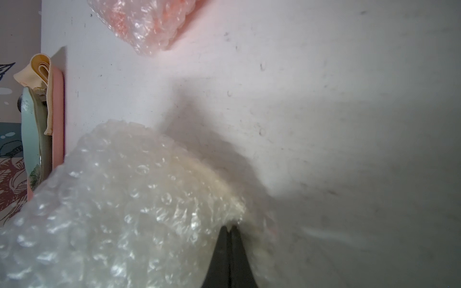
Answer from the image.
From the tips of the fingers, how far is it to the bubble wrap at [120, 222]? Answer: 2.3 inches
